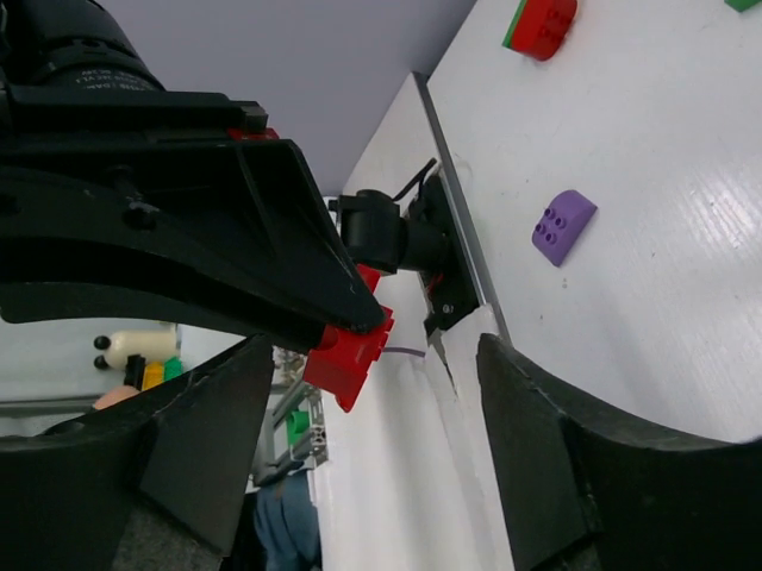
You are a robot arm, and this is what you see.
How far does the arm still need to advance before the fingertips are even with the red-and-green brick at (541, 24), in cm? Number only.
38.0
How far does the arm still need to advance before the fingertips are even with the purple brick at (562, 226), in cm? Number only.
21.2
Need to know: does aligning with the purple brick at (562, 226) require a leftward move of the jaws? (Y/N)
N.
